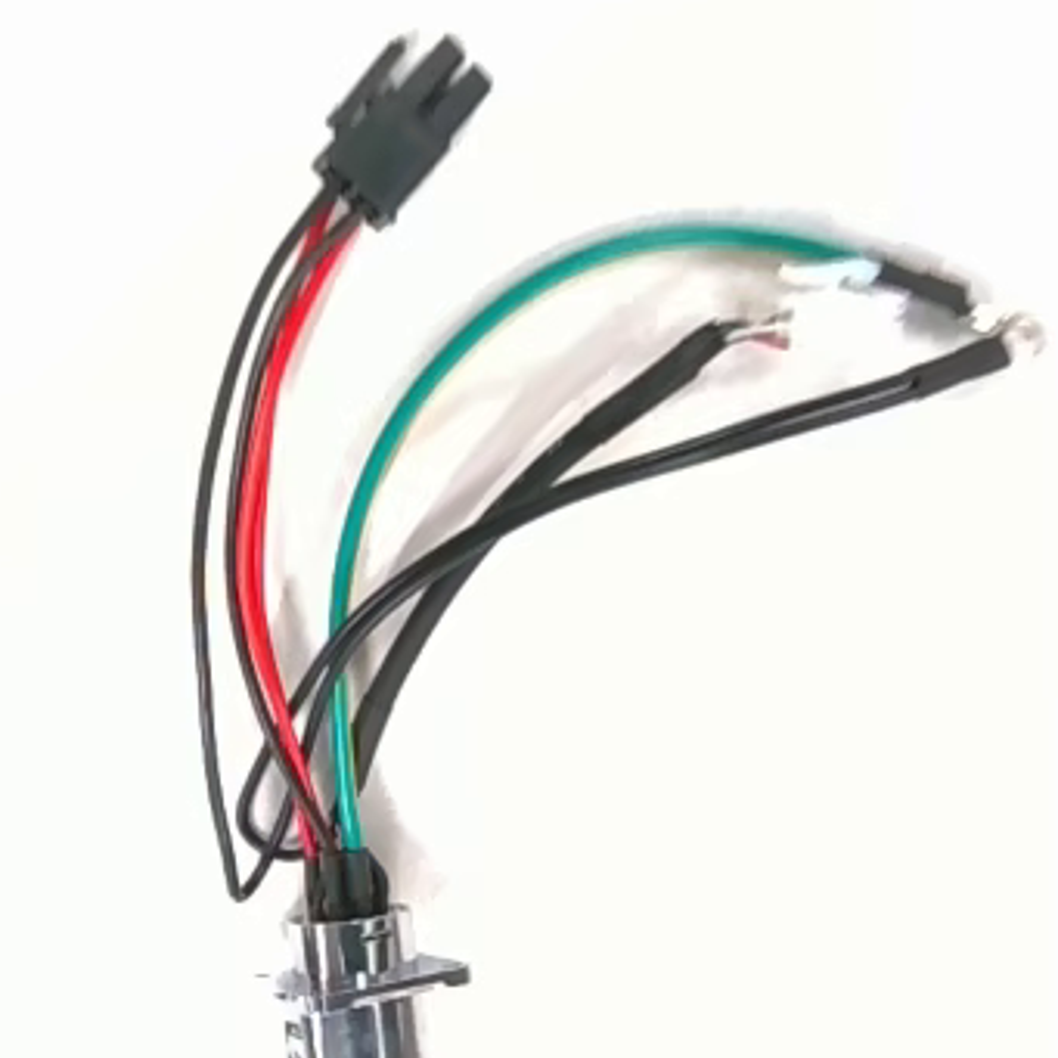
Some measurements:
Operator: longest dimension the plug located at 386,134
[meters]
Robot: I'd put the plug located at 386,134 at 0.03m.
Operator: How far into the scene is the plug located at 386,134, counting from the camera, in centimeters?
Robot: 17cm.
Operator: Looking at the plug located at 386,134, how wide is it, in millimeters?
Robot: Maybe 16mm.
